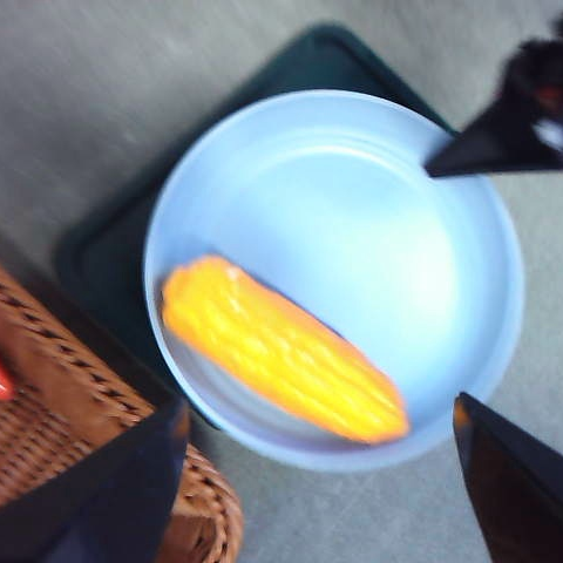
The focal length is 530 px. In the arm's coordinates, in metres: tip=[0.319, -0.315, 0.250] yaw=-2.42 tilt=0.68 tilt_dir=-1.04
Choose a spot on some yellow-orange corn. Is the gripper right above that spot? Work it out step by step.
Yellow-orange corn: pixel (280, 348)
Spot straight below the gripper: (276, 434)
Offset right in the image ~ -0.001 m
Offset up in the image ~ 0.042 m
Image right, in the arm's axes = (cos(yaw), sin(yaw)) = (cos(-2.42), sin(-2.42)) = (-0.751, -0.661)
Image up, in the arm's axes = (-sin(yaw), cos(yaw)) = (0.661, -0.751)
Move = offset right * image right + offset up * image up = -0.001 * (-0.751, -0.661) + 0.042 * (0.661, -0.751) = (0.029, -0.031) m
Goal = tip + move = (0.319, -0.315) + (0.029, -0.031) = (0.348, -0.346) m
Length of the move = sqrt(0.029**2 + (-0.031)**2) = 0.042 m
Lined up (within 0.02 m)? 0.042 >= 0.02, so no
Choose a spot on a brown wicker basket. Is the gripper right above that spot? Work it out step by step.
Brown wicker basket: pixel (39, 366)
Spot straight below the gripper: (276, 434)
Offset right in the image ~ -0.125 m
Offset up in the image ~ 0.034 m
Image right, in the arm's axes = (cos(yaw), sin(yaw)) = (cos(-2.42), sin(-2.42)) = (-0.751, -0.661)
Image up, in the arm's axes = (-sin(yaw), cos(yaw)) = (0.661, -0.751)
Move = offset right * image right + offset up * image up = -0.125 * (-0.751, -0.661) + 0.034 * (0.661, -0.751) = (0.116, 0.057) m
Goal = tip + move = (0.319, -0.315) + (0.116, 0.057) = (0.435, -0.258) m
Length of the move = sqrt(0.116**2 + 0.057**2) = 0.129 m
Lined up (within 0.02 m)? 0.129 >= 0.02, so no
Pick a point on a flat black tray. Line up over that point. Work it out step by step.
Flat black tray: pixel (92, 259)
Spot straight below the gripper: (276, 434)
Offset right in the image ~ -0.115 m
Offset up in the image ~ 0.105 m
Image right, in the arm's axes = (cos(yaw), sin(yaw)) = (cos(-2.42), sin(-2.42)) = (-0.751, -0.661)
Image up, in the arm's axes = (-sin(yaw), cos(yaw)) = (0.661, -0.751)
Move = offset right * image right + offset up * image up = -0.115 * (-0.751, -0.661) + 0.105 * (0.661, -0.751) = (0.156, -0.003) m
Goal = tip + move = (0.319, -0.315) + (0.156, -0.003) = (0.475, -0.318) m
Length of the move = sqrt(0.156**2 + (-0.003)**2) = 0.156 m
Lined up before the move (within 0.02 m)? 0.156 >= 0.02, so no
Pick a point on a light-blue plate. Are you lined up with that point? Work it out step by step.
Light-blue plate: pixel (408, 235)
Spot straight below the gripper: (276, 434)
Offset right in the image ~ 0.083 m
Offset up in the image ~ 0.123 m
Image right, in the arm's axes = (cos(yaw), sin(yaw)) = (cos(-2.42), sin(-2.42)) = (-0.751, -0.661)
Image up, in the arm's axes = (-sin(yaw), cos(yaw)) = (0.661, -0.751)
Move = offset right * image right + offset up * image up = 0.083 * (-0.751, -0.661) + 0.123 * (0.661, -0.751) = (0.019, -0.147) m
Goal = tip + move = (0.319, -0.315) + (0.019, -0.147) = (0.338, -0.462) m
Length of the move = sqrt(0.019**2 + (-0.147)**2) = 0.148 m
Lined up (within 0.02 m)? 0.148 >= 0.02, so no
